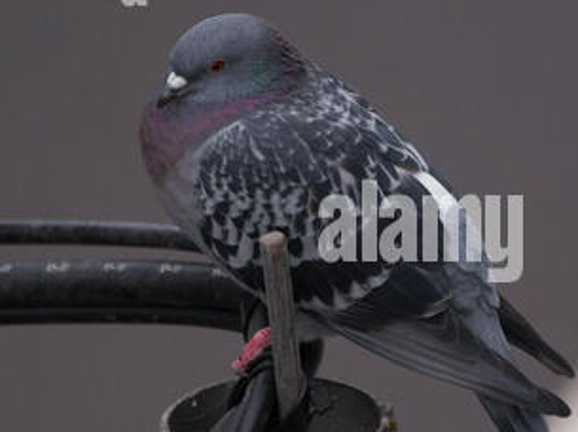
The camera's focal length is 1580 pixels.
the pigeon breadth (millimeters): 119
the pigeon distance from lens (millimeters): 861
